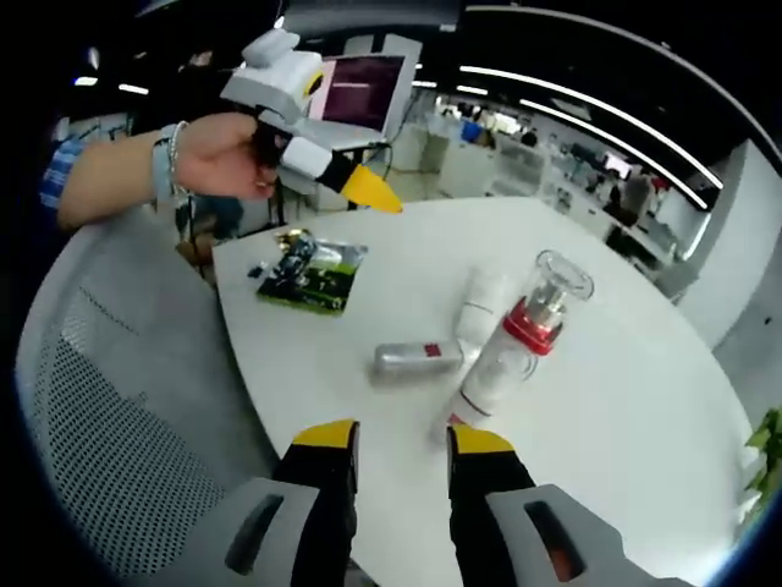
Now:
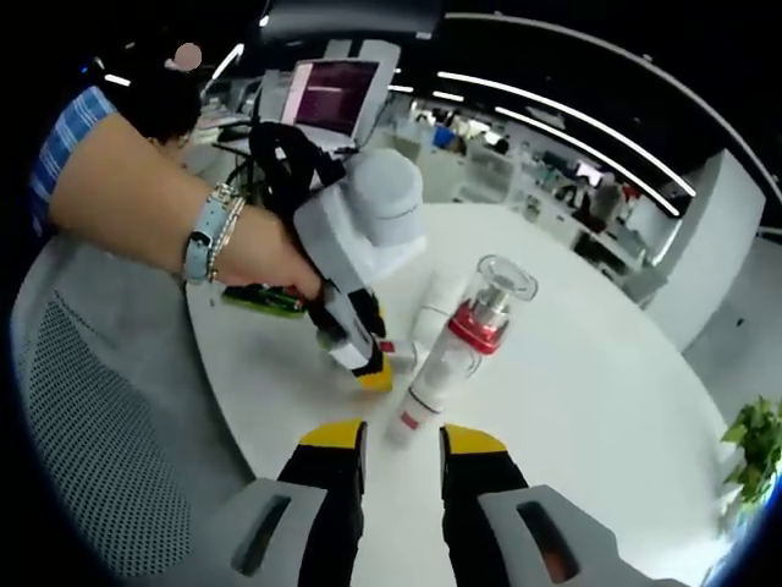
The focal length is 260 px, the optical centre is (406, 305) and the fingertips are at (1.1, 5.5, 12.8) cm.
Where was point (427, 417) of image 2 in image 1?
[476, 420]
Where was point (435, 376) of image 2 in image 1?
[489, 377]
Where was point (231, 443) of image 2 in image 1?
[264, 440]
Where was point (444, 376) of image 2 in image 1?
[499, 377]
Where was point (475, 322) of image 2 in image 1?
[530, 321]
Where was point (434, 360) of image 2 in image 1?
[489, 360]
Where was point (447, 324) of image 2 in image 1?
[502, 323]
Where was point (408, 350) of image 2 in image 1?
[454, 348]
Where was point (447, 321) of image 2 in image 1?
[502, 319]
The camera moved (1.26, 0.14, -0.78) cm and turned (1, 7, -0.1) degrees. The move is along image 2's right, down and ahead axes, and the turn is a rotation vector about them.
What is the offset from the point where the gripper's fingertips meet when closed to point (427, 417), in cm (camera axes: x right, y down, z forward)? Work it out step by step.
Same point in image 1: (476, 420)
Lens distortion: too large to triangulate
Depth by eye ≈ 16.9 cm
Right of the camera ≈ 1.5 cm
Down from the camera ≈ 7.9 cm
Offset = (right, down, depth) - fingertips = (1.5, 7.9, 16.9) - (1.1, 5.5, 12.8) = (0.4, 2.4, 4.1) cm
Between the fingers? no
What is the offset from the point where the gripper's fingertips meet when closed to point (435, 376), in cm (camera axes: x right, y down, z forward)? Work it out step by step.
Same point in image 1: (489, 377)
Lens distortion: too large to triangulate
Depth by eye ≈ 15.2 cm
Right of the camera ≈ 1.8 cm
Down from the camera ≈ 4.3 cm
Offset = (right, down, depth) - fingertips = (1.8, 4.3, 15.2) - (1.1, 5.5, 12.8) = (0.7, -1.2, 2.4) cm
Between the fingers? no
